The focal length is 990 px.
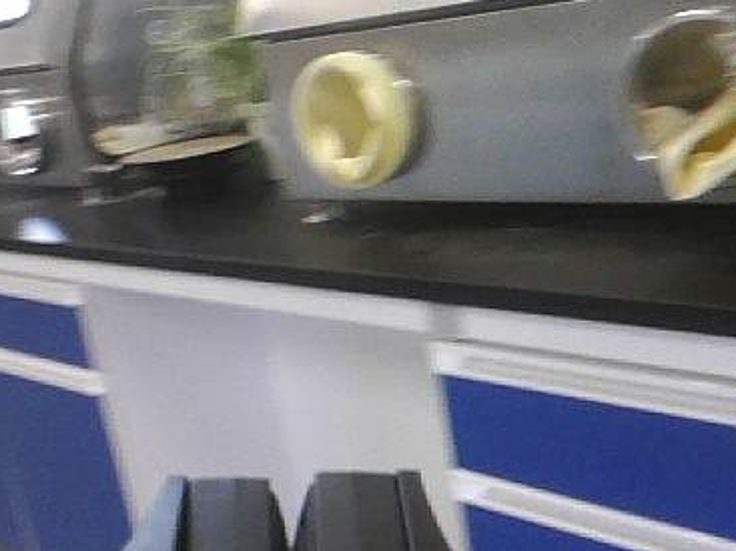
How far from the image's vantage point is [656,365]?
2.713 feet

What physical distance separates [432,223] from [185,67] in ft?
2.37

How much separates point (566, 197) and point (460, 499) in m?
0.33

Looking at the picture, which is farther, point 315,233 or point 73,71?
point 73,71

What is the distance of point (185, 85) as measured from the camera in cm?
169.0

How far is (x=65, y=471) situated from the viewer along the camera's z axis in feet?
5.33

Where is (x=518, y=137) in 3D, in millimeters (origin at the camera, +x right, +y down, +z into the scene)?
(150, -139, 1009)

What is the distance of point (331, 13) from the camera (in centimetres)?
108.1

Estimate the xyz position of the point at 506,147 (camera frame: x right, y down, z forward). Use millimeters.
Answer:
(140, -130, 1022)

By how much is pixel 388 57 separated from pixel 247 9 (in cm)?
19.8

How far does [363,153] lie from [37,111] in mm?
750

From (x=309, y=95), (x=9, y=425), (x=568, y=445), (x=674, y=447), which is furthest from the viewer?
(x=9, y=425)

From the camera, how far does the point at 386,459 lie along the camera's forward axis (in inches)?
53.71

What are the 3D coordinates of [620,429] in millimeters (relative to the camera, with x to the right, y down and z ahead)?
(218, 134, 877)

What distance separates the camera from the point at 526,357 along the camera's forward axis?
918mm

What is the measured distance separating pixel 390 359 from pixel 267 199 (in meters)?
0.29

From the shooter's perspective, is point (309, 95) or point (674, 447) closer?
point (674, 447)

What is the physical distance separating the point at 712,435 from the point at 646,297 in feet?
0.41

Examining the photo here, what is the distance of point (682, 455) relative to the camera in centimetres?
84.6

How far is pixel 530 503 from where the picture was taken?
972mm

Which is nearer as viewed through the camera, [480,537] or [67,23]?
[480,537]

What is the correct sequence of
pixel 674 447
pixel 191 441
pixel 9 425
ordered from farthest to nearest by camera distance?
pixel 9 425, pixel 191 441, pixel 674 447

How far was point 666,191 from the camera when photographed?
35.52 inches
